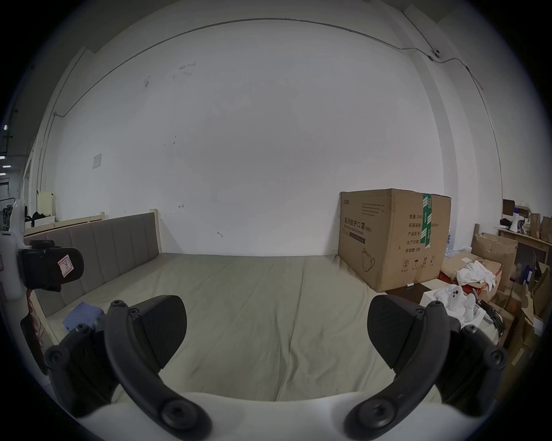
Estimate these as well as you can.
Q1. How far does the spot at column 416, row 182 lie from the point of view of this shot in cm? Answer in JSON.
A1. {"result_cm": 116.7}

Q2. Of the two, the spot at column 306, row 322 and the spot at column 253, row 163, which is closest to the camera? Answer in JSON.
A2. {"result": "spot at column 306, row 322"}

Q3. Which of the spot at column 359, row 97 and the spot at column 369, row 235 is at the greater distance from the camera? Answer in JSON.
A3. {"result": "spot at column 359, row 97"}

